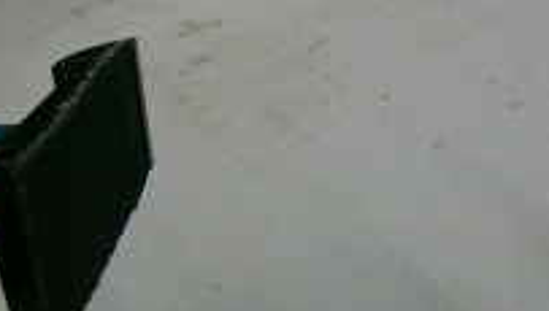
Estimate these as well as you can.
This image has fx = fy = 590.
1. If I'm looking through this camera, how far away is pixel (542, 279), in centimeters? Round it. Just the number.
14
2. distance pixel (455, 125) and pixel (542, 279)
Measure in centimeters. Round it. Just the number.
6
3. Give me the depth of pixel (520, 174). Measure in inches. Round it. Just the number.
7
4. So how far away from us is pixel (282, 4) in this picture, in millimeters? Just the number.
273
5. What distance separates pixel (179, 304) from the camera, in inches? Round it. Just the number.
6
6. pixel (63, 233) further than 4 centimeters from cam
Yes.
